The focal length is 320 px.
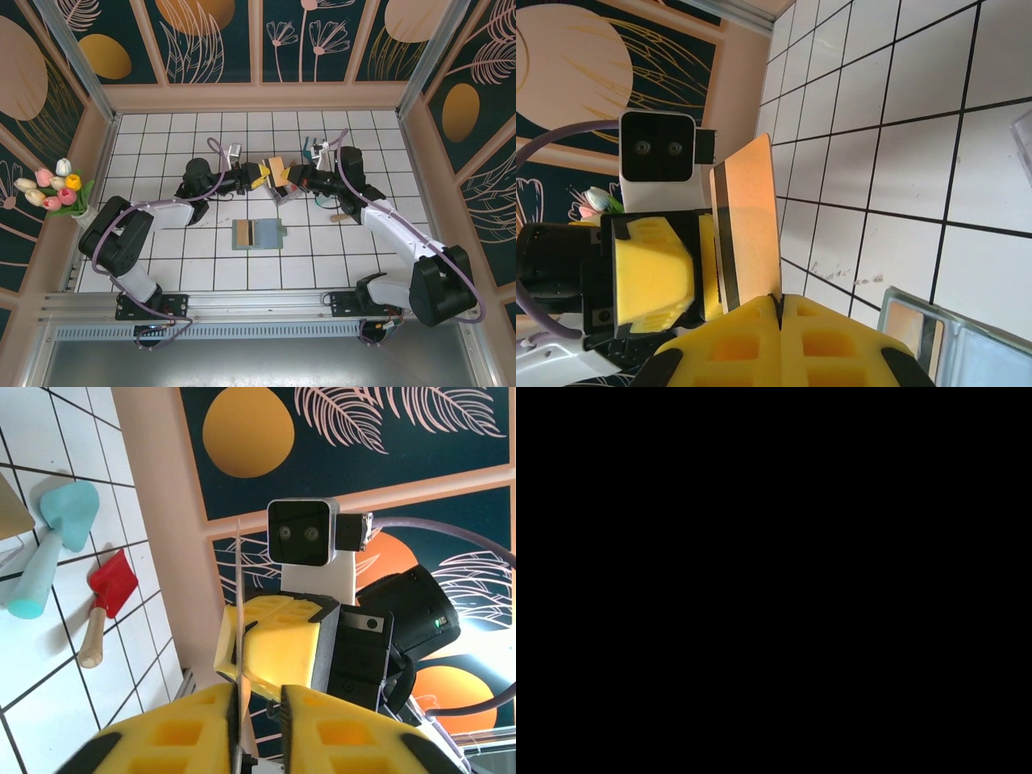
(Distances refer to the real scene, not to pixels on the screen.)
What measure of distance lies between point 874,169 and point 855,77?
0.14 m

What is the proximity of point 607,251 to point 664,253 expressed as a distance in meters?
0.08

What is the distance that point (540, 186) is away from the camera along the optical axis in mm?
631

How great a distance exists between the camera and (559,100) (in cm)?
63.8

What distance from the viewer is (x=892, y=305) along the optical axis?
12.38 inches

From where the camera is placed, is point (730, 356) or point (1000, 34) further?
point (1000, 34)

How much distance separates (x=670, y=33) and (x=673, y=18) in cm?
3.5

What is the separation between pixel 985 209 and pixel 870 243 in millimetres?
130

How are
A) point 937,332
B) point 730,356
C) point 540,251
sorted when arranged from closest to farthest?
point 730,356, point 540,251, point 937,332

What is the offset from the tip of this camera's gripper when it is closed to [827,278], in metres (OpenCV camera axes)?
(0.068, 0.072, 0.324)

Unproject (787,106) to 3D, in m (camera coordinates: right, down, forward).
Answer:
(0.026, -0.171, 0.604)

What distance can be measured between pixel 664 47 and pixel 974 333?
76.0cm

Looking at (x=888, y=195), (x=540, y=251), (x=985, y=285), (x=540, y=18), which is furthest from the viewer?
(x=540, y=18)

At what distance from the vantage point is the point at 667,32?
2.338 feet

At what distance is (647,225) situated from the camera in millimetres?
153

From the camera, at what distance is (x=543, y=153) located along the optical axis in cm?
63.2

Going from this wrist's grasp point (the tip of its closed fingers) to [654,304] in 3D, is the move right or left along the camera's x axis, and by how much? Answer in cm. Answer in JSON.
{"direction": "left", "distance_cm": 4.7}

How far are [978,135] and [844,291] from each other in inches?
8.76

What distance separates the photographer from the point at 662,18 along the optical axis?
70.6 centimetres

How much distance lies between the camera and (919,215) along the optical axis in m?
0.30

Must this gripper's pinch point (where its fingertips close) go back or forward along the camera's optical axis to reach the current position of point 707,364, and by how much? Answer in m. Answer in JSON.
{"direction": "back", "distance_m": 0.035}

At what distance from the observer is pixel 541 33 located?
0.62m

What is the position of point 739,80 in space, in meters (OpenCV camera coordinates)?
(-0.086, -0.289, 0.787)

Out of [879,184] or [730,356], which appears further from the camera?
[879,184]

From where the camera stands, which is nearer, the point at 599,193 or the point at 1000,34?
the point at 1000,34

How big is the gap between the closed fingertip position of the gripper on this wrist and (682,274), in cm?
4.5

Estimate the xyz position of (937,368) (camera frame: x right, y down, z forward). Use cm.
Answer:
(13.4, 14.0, 25.8)
